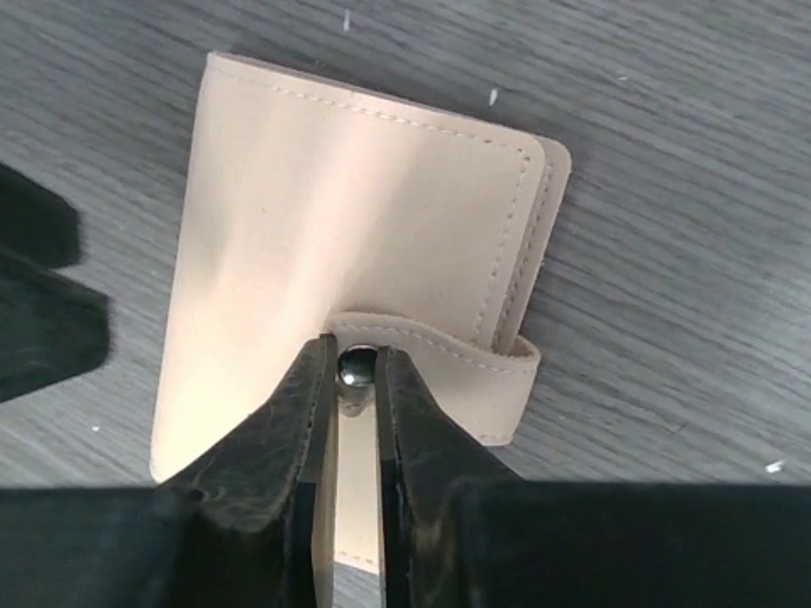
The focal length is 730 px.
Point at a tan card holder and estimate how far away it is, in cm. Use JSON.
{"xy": [373, 204], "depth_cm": 14.4}
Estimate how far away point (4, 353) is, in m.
0.116
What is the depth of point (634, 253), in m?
0.147
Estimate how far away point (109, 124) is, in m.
0.178
